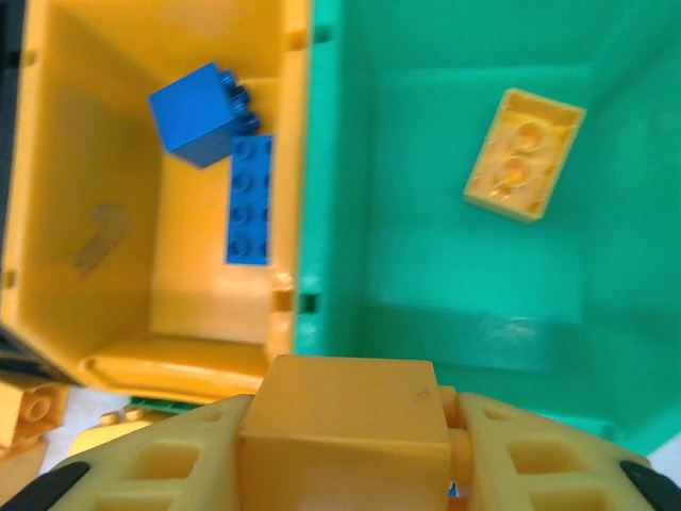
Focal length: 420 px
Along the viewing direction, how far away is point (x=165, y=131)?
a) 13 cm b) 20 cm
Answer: b
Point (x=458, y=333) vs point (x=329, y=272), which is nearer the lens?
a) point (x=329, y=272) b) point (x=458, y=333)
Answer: a
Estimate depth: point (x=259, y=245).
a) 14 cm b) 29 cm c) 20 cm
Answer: c
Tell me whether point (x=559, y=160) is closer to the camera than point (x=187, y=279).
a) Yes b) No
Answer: a
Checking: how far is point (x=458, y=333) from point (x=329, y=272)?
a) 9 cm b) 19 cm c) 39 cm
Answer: a
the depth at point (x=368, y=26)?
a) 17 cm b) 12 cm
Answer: a
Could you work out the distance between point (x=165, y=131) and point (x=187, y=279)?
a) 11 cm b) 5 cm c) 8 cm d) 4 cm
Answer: c
